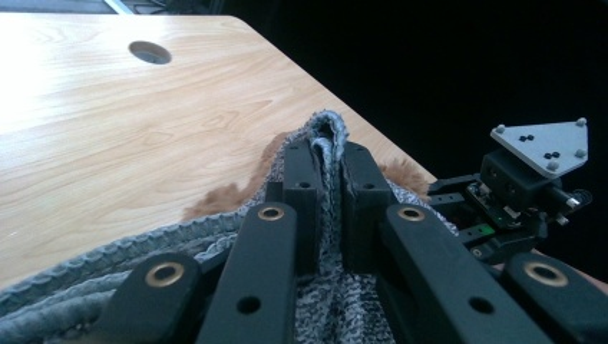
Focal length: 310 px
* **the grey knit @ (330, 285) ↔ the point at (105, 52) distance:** 386 millimeters
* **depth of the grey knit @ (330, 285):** 96 millimeters
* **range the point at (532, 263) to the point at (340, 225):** 49 millimeters
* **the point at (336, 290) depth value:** 96 millimeters
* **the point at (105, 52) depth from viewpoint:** 351 millimeters
